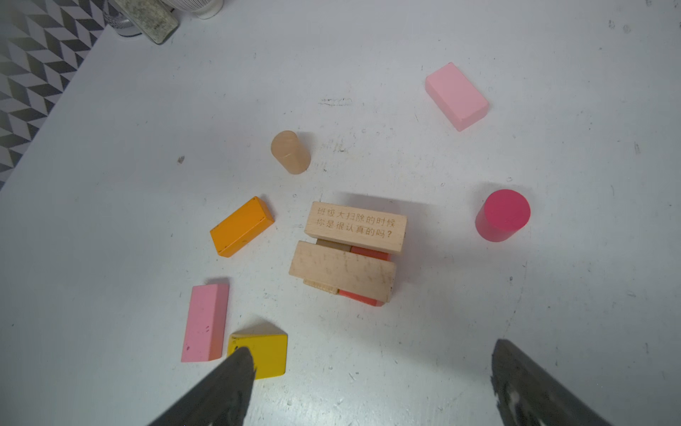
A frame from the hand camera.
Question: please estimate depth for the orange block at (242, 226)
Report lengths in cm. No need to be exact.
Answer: 23

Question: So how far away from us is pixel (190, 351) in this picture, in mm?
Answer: 201

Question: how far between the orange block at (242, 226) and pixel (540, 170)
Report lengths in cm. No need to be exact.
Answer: 27

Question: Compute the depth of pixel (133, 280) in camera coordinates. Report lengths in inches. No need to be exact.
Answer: 10

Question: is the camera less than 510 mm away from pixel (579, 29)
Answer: yes

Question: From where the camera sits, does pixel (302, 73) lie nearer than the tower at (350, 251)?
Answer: no

